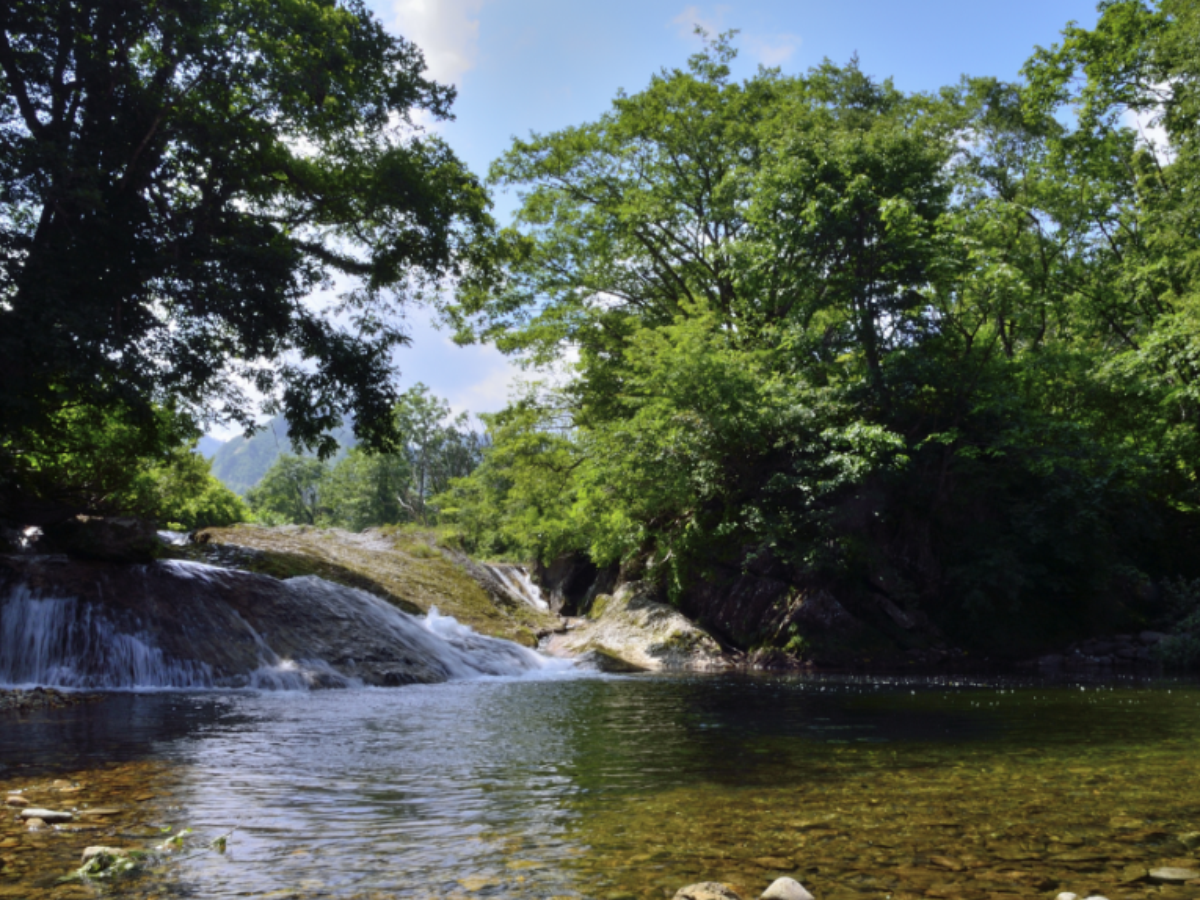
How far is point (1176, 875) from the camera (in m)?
3.94
